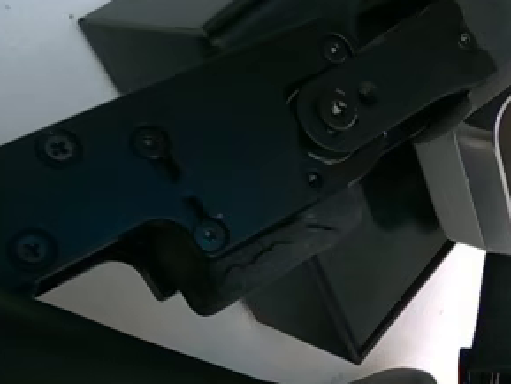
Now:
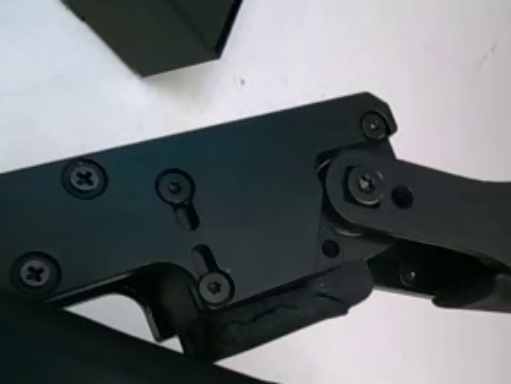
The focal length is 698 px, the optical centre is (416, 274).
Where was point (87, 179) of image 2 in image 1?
on the gripper
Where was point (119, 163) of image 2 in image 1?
on the gripper
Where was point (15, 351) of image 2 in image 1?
on the gripper
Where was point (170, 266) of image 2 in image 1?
on the gripper
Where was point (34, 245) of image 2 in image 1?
on the gripper
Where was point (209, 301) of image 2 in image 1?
on the gripper
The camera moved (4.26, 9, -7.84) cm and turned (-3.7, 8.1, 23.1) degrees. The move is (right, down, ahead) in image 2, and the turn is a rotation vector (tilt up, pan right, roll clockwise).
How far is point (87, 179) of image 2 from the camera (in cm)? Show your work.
Same point in image 1: it moves with the camera, so can't triangulate
Depth: about 7.2 cm
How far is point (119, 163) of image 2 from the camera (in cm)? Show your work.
Same point in image 1: it moves with the camera, so can't triangulate
Depth: about 7.4 cm
